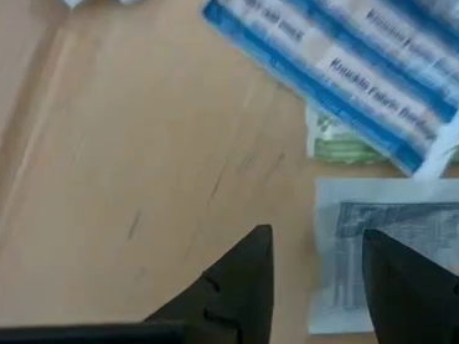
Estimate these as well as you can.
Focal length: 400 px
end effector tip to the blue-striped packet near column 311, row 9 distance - 6.6 cm
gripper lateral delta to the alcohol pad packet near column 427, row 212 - right 3.1 cm
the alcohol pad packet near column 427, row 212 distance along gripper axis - 1.0 cm
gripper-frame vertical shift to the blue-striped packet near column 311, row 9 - up 6.1 cm
